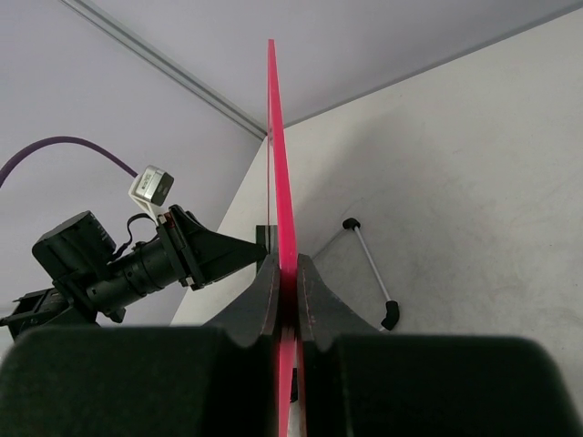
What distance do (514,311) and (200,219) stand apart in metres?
0.733

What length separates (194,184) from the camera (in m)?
0.858

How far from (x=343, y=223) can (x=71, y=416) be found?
1.371ft

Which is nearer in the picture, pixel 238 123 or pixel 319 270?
pixel 319 270

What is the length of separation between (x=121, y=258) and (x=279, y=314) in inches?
15.12

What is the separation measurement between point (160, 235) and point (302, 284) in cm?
33.7

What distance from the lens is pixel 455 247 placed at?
301mm

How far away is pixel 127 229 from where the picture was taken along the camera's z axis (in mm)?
756

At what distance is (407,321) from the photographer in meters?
0.303

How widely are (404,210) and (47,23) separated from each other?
0.790m

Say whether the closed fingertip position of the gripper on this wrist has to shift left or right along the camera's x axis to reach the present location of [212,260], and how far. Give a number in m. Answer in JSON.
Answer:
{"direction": "left", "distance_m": 0.092}

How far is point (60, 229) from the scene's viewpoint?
380 millimetres

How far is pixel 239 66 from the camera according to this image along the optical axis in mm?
709

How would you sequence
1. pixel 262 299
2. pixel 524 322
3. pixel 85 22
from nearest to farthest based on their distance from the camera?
pixel 262 299 < pixel 524 322 < pixel 85 22

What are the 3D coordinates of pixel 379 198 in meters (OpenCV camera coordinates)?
(0.101, -0.030, 0.415)

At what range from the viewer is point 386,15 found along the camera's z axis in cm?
45.3

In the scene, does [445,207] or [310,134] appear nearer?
[445,207]

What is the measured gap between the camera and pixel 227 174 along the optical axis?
0.899 metres

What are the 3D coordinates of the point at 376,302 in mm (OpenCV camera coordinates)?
(81, 76, 340)

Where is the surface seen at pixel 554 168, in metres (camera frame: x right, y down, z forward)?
(0.198, -0.041, 0.266)

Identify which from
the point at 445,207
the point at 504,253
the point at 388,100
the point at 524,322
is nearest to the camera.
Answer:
the point at 524,322

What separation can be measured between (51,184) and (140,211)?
17.8cm

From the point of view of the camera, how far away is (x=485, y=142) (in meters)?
0.329

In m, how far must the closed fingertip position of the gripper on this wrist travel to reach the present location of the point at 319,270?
0.294

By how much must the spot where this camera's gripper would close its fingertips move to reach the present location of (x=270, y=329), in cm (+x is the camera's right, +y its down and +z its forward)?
(-0.3, 0.5, -7.4)

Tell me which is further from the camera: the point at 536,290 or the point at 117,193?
the point at 117,193

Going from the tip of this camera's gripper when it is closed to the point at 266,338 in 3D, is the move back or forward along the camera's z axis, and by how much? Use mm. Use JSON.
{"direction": "back", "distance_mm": 83}
